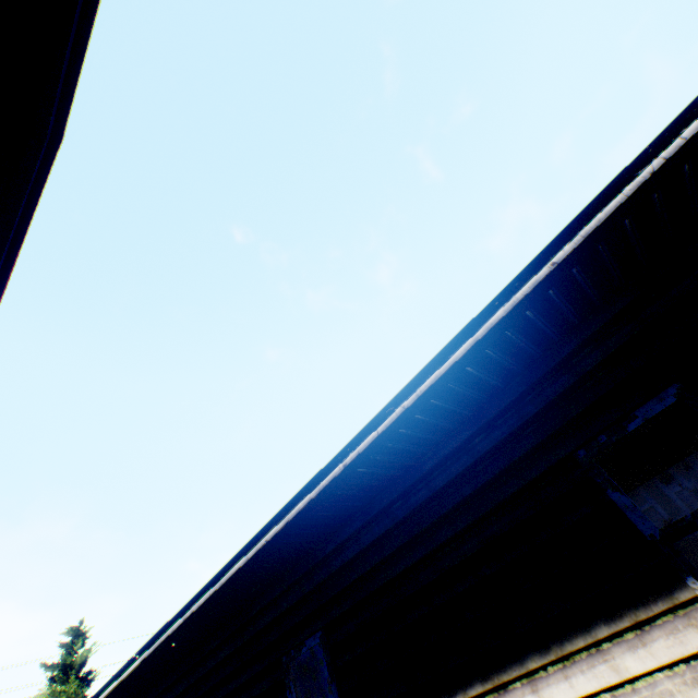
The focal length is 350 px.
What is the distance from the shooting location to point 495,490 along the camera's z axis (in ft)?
11.9

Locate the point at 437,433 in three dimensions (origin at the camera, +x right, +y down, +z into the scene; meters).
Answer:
(1.04, 0.99, 4.10)

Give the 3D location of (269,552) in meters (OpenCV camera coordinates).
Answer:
(-1.08, 2.77, 4.76)

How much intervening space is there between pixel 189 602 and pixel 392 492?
328cm

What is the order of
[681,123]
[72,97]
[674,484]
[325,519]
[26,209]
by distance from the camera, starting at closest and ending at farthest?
1. [681,123]
2. [72,97]
3. [26,209]
4. [325,519]
5. [674,484]

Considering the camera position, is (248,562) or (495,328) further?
(248,562)

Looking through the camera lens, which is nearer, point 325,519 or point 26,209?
point 26,209

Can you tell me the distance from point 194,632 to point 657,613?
21.7 feet

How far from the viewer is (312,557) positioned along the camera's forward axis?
17.2ft

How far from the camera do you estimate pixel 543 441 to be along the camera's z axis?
11.3ft

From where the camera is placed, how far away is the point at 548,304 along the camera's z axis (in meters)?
3.14

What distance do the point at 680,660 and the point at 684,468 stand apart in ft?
33.5

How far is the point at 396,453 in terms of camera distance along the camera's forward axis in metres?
4.07

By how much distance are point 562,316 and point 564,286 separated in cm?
42

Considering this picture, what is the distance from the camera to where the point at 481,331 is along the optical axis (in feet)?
9.55

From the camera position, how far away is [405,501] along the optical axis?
4371 millimetres

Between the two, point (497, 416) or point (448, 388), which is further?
point (497, 416)

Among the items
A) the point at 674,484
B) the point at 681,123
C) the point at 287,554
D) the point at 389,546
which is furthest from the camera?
the point at 674,484

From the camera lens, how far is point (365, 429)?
11.3 ft

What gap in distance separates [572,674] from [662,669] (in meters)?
0.64

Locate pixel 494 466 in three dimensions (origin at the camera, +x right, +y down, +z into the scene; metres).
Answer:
(1.55, 1.25, 3.71)

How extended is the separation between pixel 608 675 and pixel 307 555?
3.79 meters

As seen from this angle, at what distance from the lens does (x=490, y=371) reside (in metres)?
3.57
